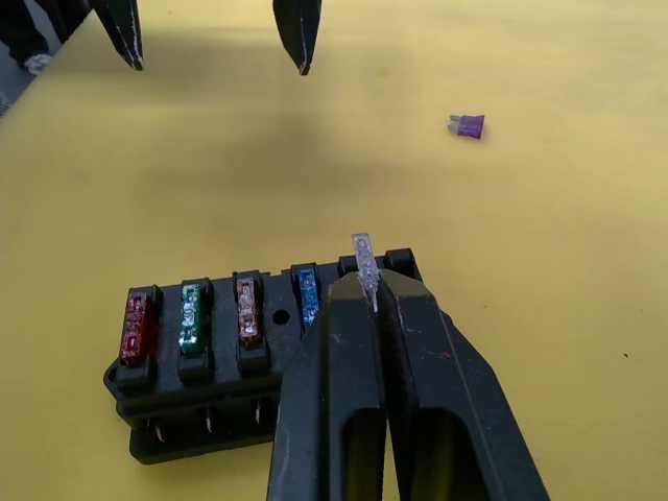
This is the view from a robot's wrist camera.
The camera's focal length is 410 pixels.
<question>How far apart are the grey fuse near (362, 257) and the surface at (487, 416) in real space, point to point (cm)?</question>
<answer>5.9 centimeters.</answer>
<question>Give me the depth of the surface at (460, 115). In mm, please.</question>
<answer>239 millimeters.</answer>
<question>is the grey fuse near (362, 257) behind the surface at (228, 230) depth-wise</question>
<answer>No.</answer>
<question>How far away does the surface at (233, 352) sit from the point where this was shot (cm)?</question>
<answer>11.6 centimeters.</answer>
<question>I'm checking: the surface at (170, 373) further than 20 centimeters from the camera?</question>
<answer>No.</answer>
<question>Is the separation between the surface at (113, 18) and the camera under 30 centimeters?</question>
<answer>Yes.</answer>
